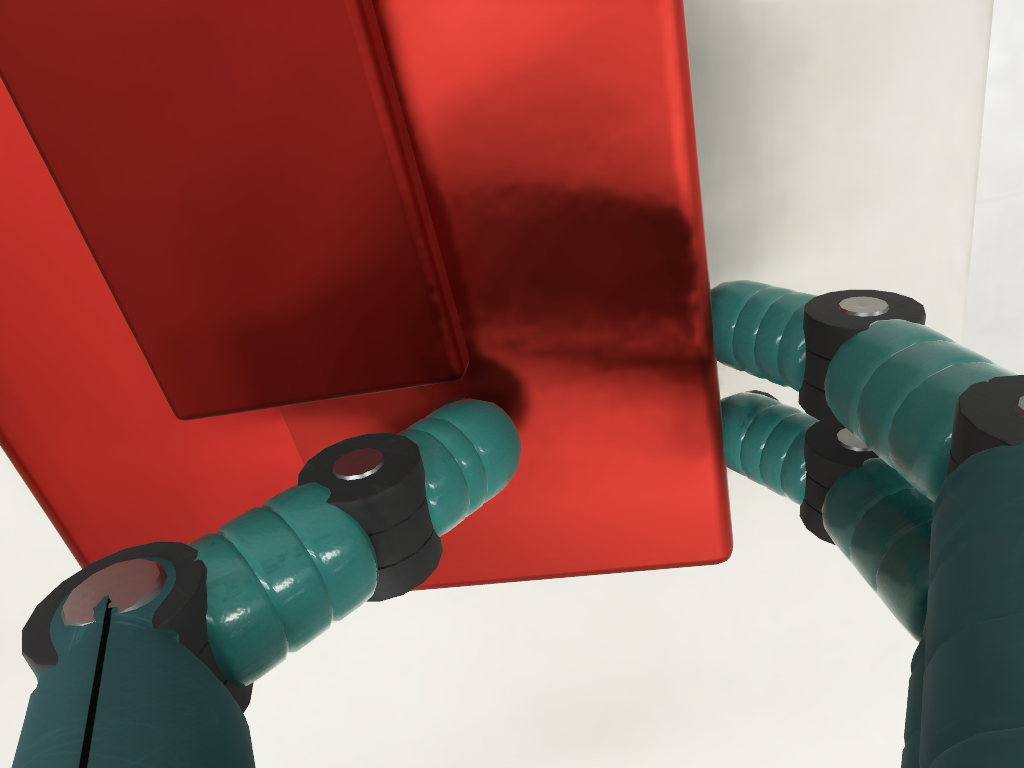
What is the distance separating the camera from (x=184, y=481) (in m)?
0.14

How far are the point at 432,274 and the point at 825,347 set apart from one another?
0.195ft

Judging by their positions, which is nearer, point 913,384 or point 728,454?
point 913,384

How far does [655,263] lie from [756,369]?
0.081 feet

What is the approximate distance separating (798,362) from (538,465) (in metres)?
0.05

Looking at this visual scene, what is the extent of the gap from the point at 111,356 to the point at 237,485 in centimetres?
3.4

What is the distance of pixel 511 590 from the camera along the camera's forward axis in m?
0.22

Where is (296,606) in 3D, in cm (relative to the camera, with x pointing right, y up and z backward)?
(-2.7, -2.8, -8.6)

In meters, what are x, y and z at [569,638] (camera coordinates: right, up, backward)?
(0.020, -0.087, -0.231)

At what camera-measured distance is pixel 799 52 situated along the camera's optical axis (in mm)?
154

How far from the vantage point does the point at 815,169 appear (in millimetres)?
166

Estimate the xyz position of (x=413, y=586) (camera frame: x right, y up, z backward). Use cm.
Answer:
(-1.5, -3.0, -10.1)

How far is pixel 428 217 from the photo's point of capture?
10.6 centimetres

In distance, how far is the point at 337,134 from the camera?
9.7 cm

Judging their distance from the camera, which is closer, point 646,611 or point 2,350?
point 2,350

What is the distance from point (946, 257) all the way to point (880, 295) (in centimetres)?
9.7

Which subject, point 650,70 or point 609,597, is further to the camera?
point 609,597

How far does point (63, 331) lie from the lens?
0.12 meters

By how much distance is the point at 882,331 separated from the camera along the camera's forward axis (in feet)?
0.30

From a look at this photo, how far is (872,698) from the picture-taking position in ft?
0.83

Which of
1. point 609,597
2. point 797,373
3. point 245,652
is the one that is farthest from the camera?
point 609,597

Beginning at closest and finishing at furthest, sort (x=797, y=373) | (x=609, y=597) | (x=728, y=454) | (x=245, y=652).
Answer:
(x=245, y=652) < (x=797, y=373) < (x=728, y=454) < (x=609, y=597)

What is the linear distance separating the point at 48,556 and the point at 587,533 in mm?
169
